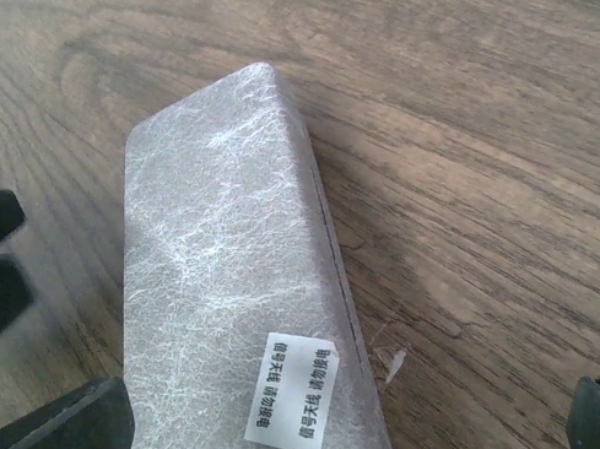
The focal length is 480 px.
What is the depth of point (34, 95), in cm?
29.0
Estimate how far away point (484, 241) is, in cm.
14.9
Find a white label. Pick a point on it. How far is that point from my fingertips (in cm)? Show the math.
Where the fingertips would meet: pixel (350, 407), depth ≈ 9.5 cm
White label: pixel (293, 390), depth ≈ 11.4 cm
Forward = object depth − fingertip depth = 11.4 − 9.5 = 1.9 cm
Right of the fingertips ≈ -1.3 cm
Down from the fingertips ≈ 0.3 cm
Straight-line distance = √(forward² + right² + down²) = √(1.9² + (-1.3)² + 0.3²) = 2.3 cm
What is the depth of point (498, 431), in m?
0.13
